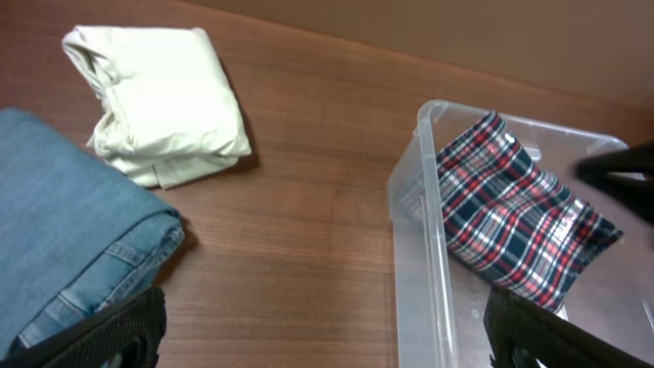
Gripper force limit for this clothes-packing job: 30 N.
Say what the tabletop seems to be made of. The tabletop seems to be made of brown wood or a wood-look laminate.
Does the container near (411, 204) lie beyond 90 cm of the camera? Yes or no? No
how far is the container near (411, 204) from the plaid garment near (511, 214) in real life Approximately 12.6 cm
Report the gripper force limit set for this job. 30 N
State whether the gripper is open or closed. It is open.
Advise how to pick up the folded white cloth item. Grip it gently through all its layers and lift it slowly so it stays folded.
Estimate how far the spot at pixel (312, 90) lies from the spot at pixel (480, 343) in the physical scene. Approximately 40.0 cm
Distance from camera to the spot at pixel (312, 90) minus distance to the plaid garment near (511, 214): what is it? Approximately 11.6 cm
